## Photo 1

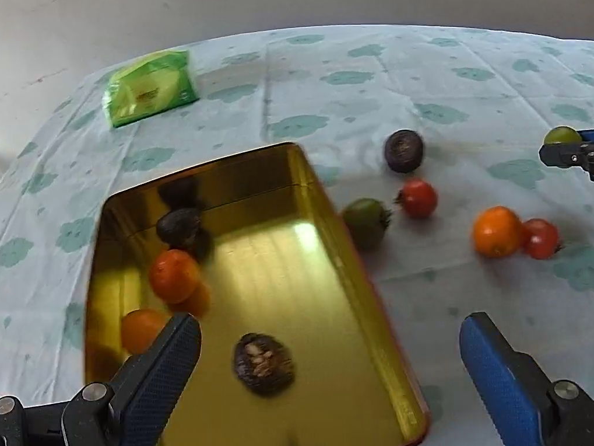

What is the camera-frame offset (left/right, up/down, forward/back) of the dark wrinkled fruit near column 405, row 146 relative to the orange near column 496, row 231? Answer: left by 4.8 centimetres / up by 7.4 centimetres / forward by 8.3 centimetres
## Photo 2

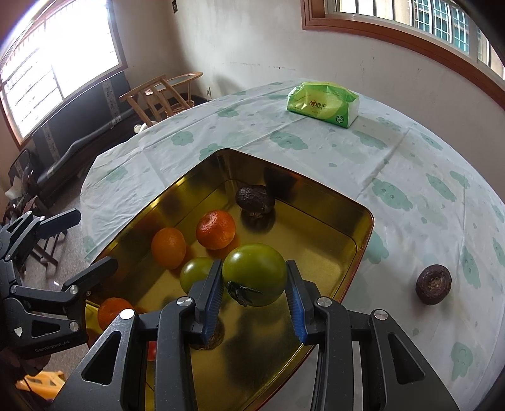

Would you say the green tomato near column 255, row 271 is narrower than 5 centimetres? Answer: yes
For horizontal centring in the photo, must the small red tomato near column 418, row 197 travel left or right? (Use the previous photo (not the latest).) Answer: left
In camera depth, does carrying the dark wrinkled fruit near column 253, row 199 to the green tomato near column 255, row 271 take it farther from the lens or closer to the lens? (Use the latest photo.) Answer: closer
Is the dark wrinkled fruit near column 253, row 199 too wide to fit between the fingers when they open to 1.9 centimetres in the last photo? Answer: yes
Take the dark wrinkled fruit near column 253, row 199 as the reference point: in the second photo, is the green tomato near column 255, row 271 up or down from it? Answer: down
